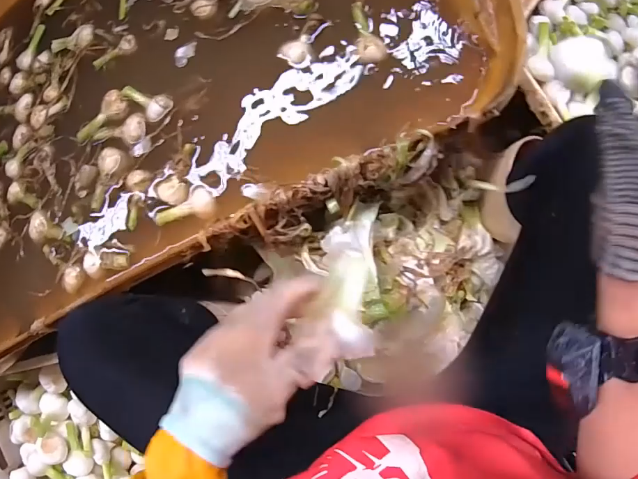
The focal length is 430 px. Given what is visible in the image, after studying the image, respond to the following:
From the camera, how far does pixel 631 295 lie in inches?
8.02

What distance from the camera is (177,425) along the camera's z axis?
0.261 m

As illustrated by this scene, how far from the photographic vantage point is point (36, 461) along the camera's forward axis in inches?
22.78

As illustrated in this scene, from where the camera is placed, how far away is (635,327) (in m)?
0.205

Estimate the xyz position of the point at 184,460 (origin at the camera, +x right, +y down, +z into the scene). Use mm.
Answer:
(-89, 144, 246)

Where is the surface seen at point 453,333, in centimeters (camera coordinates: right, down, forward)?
(18.9, 13.1, 57.2)

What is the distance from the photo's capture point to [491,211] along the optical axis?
0.629 meters

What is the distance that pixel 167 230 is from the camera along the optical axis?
1.977 ft

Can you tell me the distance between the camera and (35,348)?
0.568m

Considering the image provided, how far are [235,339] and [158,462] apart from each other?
0.104m

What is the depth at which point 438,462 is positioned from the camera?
272 mm

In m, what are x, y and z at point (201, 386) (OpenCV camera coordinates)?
(-0.079, 0.098, 0.270)

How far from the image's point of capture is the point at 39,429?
1.925 ft
